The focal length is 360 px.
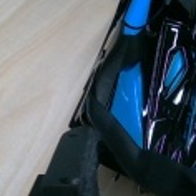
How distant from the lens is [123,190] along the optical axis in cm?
14.6

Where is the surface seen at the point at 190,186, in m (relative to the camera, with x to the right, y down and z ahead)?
(0.024, 0.023, 0.092)

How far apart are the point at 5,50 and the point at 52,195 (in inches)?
5.75

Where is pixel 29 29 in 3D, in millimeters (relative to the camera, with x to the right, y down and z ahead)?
(-39, -39, 212)

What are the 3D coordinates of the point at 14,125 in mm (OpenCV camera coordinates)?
(-39, 13, 171)

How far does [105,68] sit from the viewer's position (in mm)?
108

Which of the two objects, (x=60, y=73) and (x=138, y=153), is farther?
(x=60, y=73)

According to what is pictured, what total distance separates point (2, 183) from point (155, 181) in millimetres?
85

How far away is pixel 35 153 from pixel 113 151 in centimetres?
7.5

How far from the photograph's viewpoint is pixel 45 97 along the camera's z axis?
0.180 metres

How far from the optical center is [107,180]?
0.489ft

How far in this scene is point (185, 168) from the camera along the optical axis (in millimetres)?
92

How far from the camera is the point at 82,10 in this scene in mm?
219

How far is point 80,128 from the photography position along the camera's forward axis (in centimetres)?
9.3

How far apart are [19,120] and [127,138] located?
0.297 ft

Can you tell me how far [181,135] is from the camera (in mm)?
100

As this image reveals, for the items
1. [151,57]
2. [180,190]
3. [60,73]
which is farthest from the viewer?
[60,73]

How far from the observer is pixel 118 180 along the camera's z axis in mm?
149

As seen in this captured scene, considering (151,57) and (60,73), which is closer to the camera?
(151,57)

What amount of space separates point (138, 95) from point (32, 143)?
77mm

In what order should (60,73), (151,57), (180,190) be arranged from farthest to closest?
(60,73) > (151,57) > (180,190)
